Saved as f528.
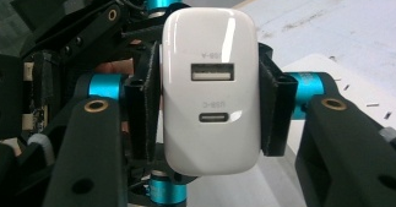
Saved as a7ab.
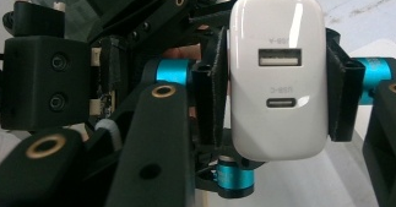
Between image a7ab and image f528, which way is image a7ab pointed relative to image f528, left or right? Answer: Left.
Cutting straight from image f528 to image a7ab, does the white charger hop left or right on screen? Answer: Right.
